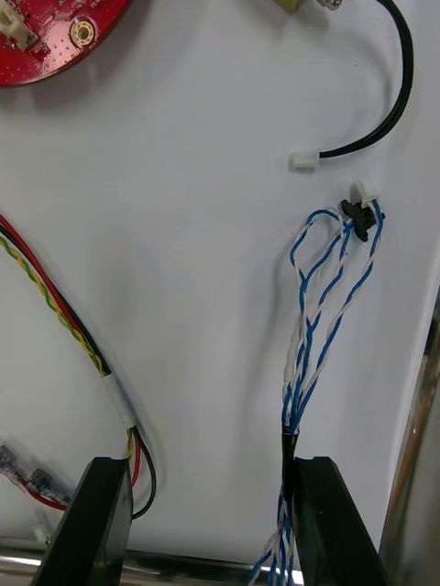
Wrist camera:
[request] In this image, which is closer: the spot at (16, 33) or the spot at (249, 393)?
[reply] the spot at (16, 33)
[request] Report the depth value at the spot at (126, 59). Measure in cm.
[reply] 11.3cm
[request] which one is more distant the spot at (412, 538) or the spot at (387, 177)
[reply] the spot at (412, 538)
